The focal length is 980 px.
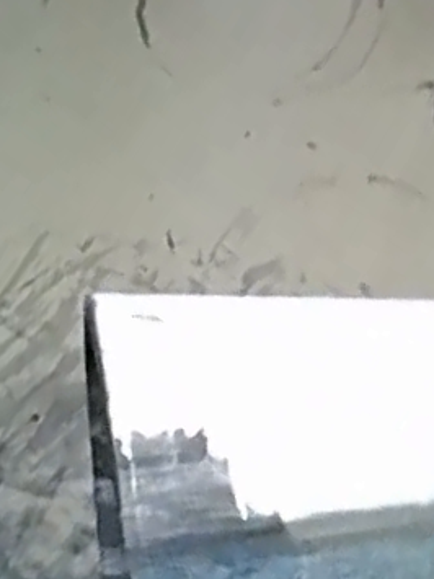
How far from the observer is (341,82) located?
0.664 meters

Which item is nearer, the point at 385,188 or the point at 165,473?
the point at 165,473

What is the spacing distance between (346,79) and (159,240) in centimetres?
17.9

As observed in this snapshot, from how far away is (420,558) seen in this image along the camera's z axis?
0.283 m

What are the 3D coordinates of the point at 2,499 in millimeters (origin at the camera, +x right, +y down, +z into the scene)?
(-115, 112, 535)

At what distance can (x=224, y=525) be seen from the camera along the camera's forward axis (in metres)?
0.273

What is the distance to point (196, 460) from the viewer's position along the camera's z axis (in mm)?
281

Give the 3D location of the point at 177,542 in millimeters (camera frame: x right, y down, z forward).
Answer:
(-11, 67, 268)

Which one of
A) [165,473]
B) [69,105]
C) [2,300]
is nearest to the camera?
[165,473]

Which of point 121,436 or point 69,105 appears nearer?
point 121,436

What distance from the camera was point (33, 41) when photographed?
2.220 feet

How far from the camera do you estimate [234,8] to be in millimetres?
700

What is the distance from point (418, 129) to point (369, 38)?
84mm

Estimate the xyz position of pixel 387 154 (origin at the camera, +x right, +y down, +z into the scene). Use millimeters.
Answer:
(113, -90, 638)

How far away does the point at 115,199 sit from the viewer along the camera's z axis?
0.626 meters

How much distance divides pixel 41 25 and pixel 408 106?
26.4 centimetres

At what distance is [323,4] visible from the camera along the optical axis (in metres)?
0.696

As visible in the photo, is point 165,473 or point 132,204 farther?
point 132,204

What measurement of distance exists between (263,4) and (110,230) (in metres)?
0.218

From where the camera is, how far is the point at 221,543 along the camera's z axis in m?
0.271

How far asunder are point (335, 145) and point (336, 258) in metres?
0.085

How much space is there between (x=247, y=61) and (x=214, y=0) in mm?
60

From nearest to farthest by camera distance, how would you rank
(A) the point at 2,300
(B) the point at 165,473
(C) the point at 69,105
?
(B) the point at 165,473, (A) the point at 2,300, (C) the point at 69,105
